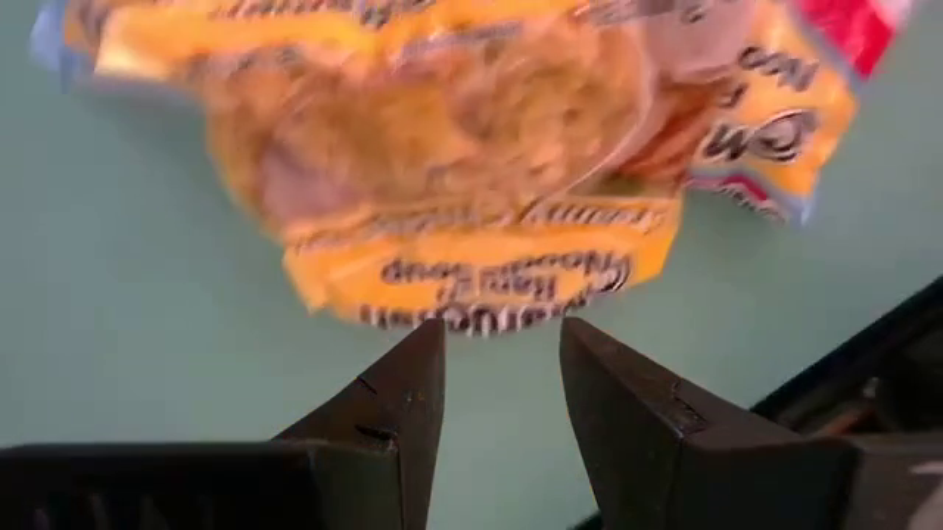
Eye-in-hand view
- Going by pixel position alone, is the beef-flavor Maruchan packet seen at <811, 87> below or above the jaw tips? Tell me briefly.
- The beef-flavor Maruchan packet seen at <811, 87> appears above the jaw tips in the shot.
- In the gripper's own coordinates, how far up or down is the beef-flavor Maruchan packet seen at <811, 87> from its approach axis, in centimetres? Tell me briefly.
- The gripper should go 5.6 cm up.
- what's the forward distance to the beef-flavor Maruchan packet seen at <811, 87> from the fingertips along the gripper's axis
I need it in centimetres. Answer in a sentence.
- Projected onto the approach axis, the distance from the fingertips to the beef-flavor Maruchan packet seen at <811, 87> comes to 4.3 cm.
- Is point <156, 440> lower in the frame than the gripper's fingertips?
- Yes.
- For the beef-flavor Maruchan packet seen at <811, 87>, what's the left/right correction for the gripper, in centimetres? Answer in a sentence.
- With respect to the gripper tips, the lateral displacement of the beef-flavor Maruchan packet seen at <811, 87> is 8.3 cm to the right.
